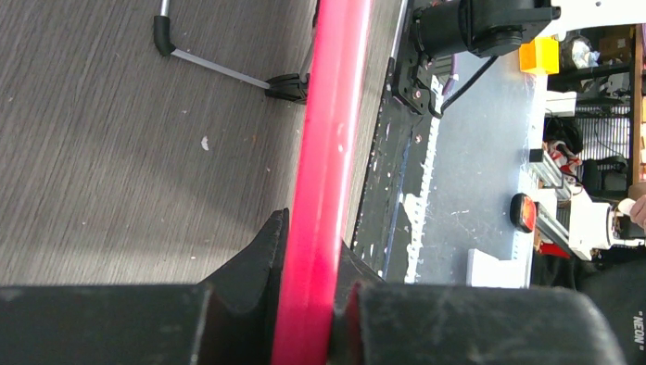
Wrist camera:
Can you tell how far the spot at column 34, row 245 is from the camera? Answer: approximately 21.0cm
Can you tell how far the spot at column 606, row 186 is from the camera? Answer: approximately 308.2cm
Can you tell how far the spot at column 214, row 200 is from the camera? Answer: approximately 29.4cm
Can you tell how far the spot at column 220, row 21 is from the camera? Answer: approximately 29.7cm
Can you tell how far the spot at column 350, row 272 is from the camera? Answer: approximately 8.9cm
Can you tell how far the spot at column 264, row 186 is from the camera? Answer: approximately 33.0cm
